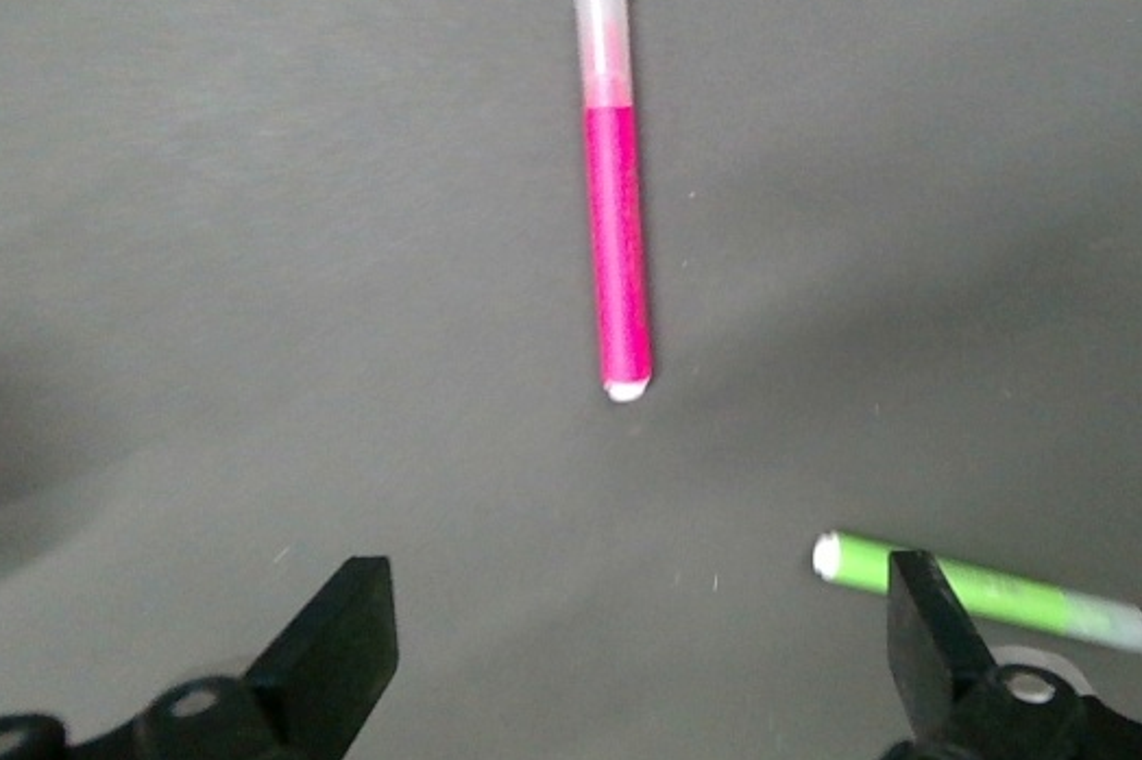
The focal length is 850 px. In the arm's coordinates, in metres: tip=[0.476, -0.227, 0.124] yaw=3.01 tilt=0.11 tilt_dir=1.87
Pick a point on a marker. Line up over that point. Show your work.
Marker: pixel (600, 9)
Spot straight below the gripper: (650, 394)
Error right in the image ≈ -0.012 m
Error up in the image ≈ 0.130 m
Image right, in the arm's axes = (cos(yaw), sin(yaw)) = (cos(3.01), sin(3.01)) = (-0.991, 0.131)
Image up, in the arm's axes = (-sin(yaw), cos(yaw)) = (-0.131, -0.991)
Move = error right · image right + error up · image up = -0.012 · (-0.991, 0.131) + 0.130 · (-0.131, -0.991) = (-0.005, -0.130) m
Goal = tip + move = (0.476, -0.227) + (-0.005, -0.130) = (0.471, -0.357) m
Distance to move = √((-0.005)² + (-0.130)²) = 0.130 m
Already lined up (within 0.02 m)? 0.130 ≥ 0.02, so no
